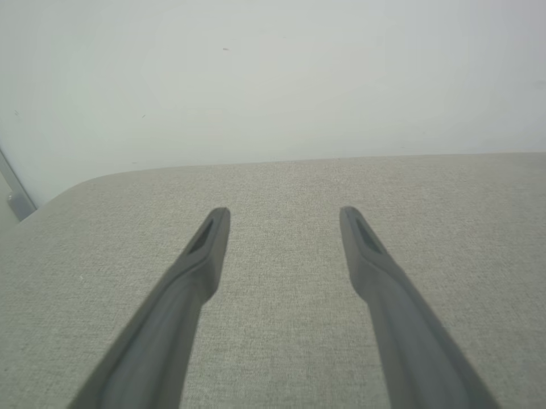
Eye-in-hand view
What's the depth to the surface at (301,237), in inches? 11.1 inches.
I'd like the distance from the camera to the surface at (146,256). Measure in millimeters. 289 millimeters.
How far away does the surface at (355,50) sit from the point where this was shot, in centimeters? 52.7 centimeters.
